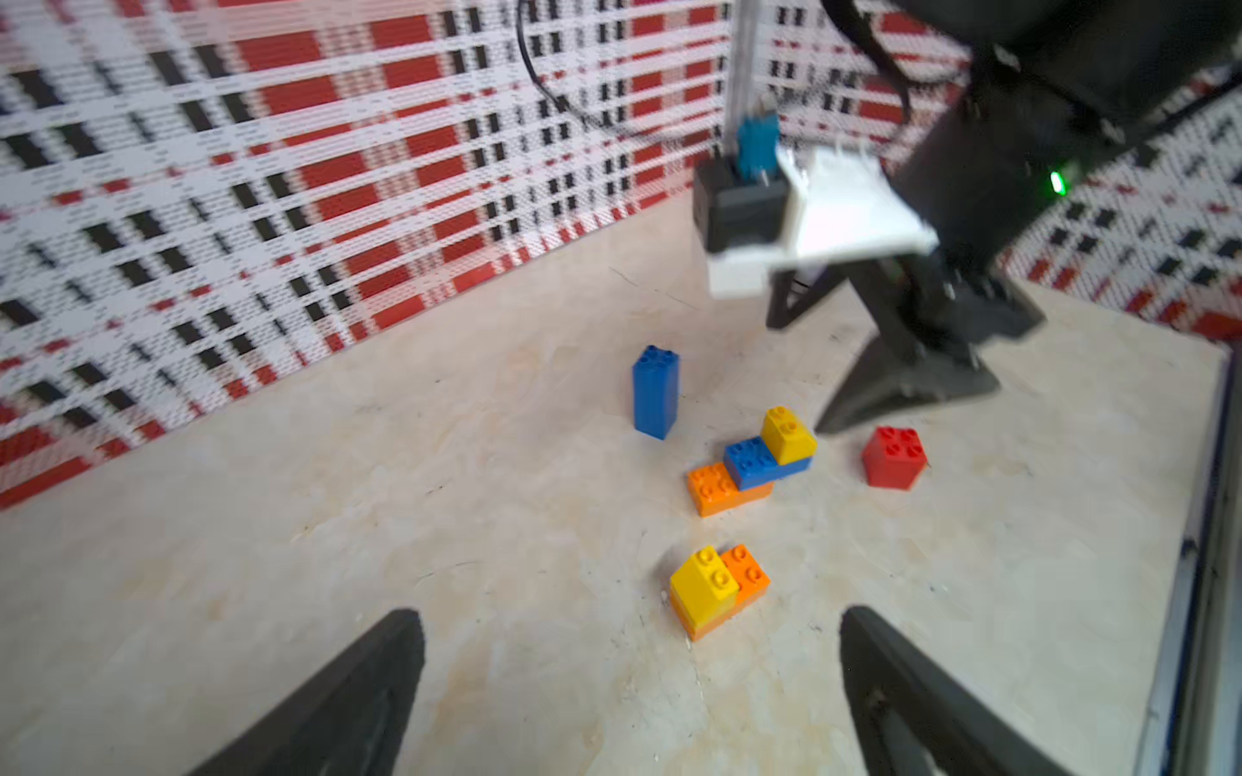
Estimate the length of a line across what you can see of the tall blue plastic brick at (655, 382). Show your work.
Real size ≈ 8.5 cm
Opposite edges: (655, 346), (657, 438)
Apparent size = √((657 - 655)² + (438 - 346)²) = 92 px
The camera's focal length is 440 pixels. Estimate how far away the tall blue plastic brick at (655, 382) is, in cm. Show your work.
Depth = focal length · real size / apparent size = 440 · 8.5 / 92 = 40.7 cm
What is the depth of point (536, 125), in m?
0.61
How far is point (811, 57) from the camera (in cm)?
71.4
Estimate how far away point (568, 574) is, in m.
0.33
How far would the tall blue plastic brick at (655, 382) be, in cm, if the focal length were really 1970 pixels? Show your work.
Depth = focal length · real size / apparent size = 1970 · 8.5 / 92 = 182.0 cm
